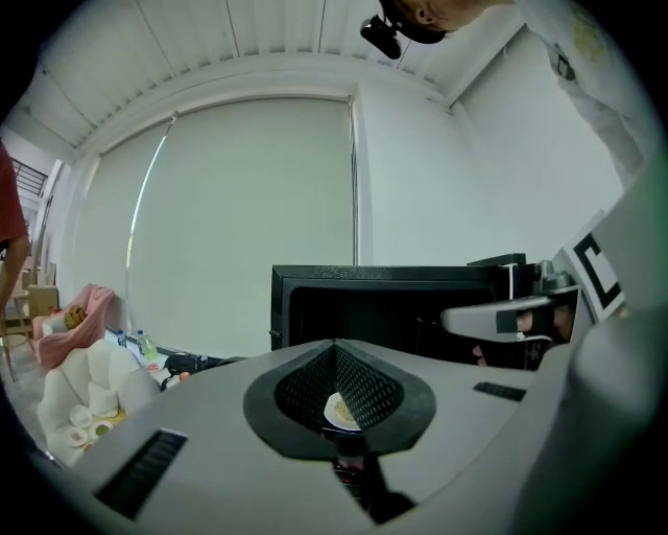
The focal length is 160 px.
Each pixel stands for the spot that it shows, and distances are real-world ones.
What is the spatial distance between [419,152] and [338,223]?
2.213ft

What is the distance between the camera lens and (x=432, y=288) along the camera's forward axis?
182 millimetres

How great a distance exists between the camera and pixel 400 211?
76.0cm

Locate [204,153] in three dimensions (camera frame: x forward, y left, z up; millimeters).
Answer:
(828, 972, 838)

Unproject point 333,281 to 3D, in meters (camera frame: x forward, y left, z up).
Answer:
(0.211, 0.001, -0.022)

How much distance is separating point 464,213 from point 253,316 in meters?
1.352

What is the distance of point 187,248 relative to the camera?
77.5 centimetres

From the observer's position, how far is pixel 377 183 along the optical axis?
31.29 inches

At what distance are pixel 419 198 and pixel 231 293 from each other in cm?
117.4

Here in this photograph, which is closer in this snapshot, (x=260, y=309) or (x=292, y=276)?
(x=292, y=276)

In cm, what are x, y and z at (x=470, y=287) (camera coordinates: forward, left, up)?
(17.3, -18.4, -3.1)

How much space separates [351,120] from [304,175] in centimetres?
66.9

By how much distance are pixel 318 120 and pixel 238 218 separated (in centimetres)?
96.5

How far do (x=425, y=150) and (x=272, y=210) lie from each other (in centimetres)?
100.9

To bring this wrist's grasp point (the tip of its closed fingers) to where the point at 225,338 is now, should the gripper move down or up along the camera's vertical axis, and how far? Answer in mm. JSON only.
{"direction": "down", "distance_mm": 380}

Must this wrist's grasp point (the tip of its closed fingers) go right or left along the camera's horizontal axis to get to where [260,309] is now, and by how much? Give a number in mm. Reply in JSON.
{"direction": "left", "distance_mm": 422}

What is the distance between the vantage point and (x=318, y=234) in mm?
908

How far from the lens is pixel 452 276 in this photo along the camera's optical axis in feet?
0.587

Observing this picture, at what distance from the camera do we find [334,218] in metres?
0.927

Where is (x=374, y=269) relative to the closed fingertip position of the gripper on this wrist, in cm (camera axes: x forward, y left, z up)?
(9.1, -4.4, 4.8)

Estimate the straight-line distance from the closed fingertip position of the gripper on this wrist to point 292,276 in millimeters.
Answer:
137

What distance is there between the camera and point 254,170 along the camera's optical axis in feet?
2.884

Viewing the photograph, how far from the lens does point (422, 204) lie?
2.479ft
